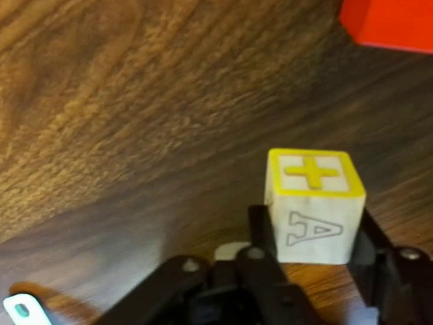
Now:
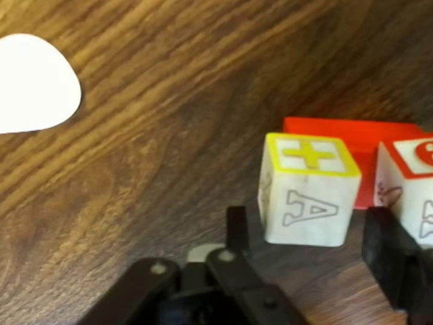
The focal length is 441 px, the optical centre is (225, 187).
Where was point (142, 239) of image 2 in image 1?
[165, 102]
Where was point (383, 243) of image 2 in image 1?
on the gripper
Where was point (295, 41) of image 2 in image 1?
out of view
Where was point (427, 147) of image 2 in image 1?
out of view
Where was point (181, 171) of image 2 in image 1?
[225, 9]
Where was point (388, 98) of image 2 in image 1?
out of view
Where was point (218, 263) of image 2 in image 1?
on the gripper
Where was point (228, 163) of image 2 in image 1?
[283, 1]
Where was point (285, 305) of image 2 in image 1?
on the gripper
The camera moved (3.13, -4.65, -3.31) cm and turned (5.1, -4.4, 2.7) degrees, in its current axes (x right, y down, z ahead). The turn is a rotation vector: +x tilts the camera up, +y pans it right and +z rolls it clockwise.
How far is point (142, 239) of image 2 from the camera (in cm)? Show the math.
In image 1: (165, 102)
Lens distortion: small
With the camera's turn undone = (165, 102) rotated by (-5.1, 4.4, -2.7) degrees = (197, 145)
Disparity in y = 145 - 239 = -94 px
Pixels from centre = 145 - 187 = -42 px
Depth = (focal length × move down - pixels from centre × move ahead) / disparity = (441 × (-4.65) - (-42) × (-3.31)) / (-94) = (-2050.65 - 139.02) / (-94) = -2189.67 / (-94) = 23.3 cm
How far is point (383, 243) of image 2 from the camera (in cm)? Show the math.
In image 1: it moves with the camera, so can't triangulate
Depth by eye ≈ 14.8 cm
